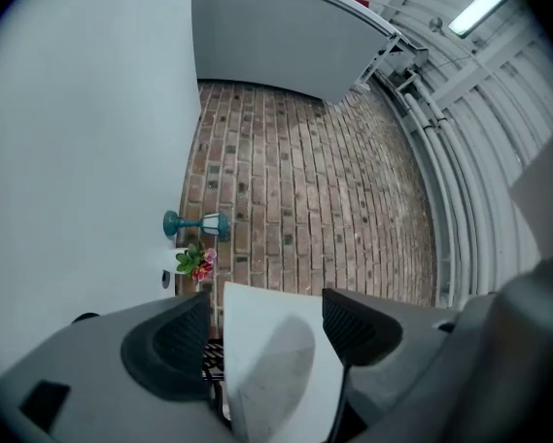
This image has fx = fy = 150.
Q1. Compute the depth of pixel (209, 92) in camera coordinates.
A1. About 58 centimeters.

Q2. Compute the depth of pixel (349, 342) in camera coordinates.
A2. About 5 centimeters.

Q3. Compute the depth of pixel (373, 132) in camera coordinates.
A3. About 89 centimeters.

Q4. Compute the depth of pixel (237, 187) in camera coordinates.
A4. About 53 centimeters.

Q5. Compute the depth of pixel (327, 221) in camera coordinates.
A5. About 61 centimeters.

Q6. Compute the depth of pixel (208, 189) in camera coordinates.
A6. About 50 centimeters.

